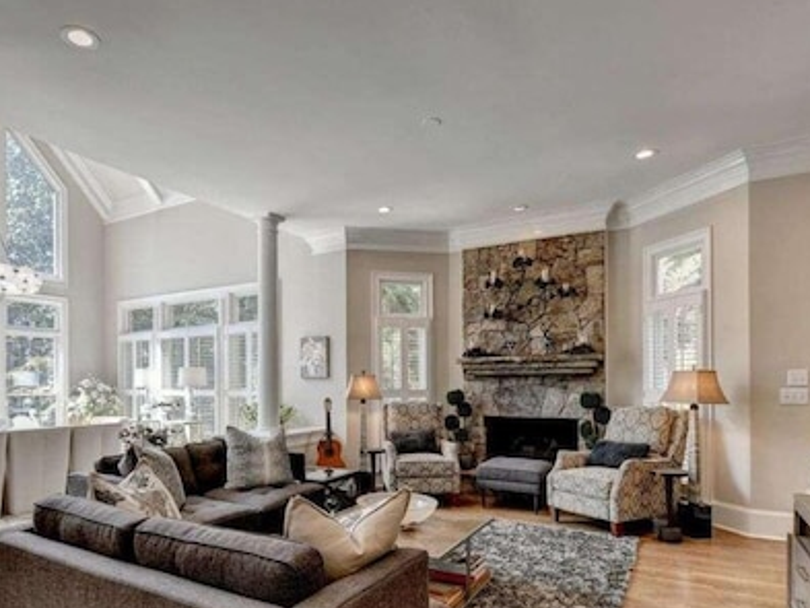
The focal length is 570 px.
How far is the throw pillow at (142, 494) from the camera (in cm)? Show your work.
Edges: (92, 484), (180, 510)
Physical size ≈ 41.2 cm
Size in the image = √((180 - 92)² + (510 - 484)²) = 92 px
Depth = focal length × physical size / size in the image = 570 × 41.2 / 92 = 255.3 cm
